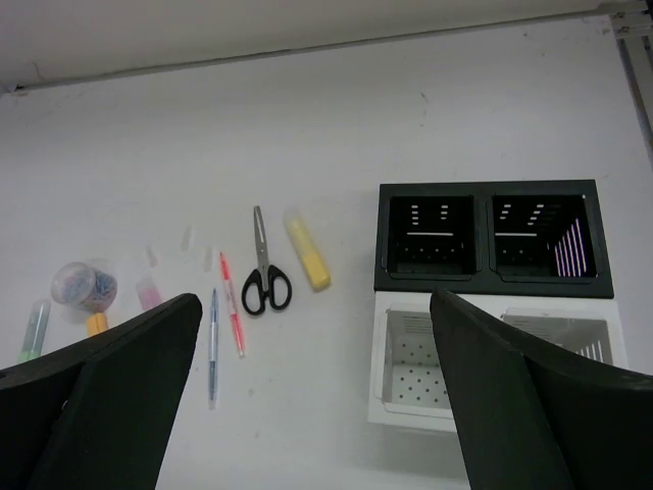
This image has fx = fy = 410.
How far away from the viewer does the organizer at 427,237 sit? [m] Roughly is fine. 0.45 metres
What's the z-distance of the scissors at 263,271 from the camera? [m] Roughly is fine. 0.52 metres
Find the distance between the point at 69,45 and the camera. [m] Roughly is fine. 0.73 metres
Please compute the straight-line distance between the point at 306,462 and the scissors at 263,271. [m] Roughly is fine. 0.23 metres
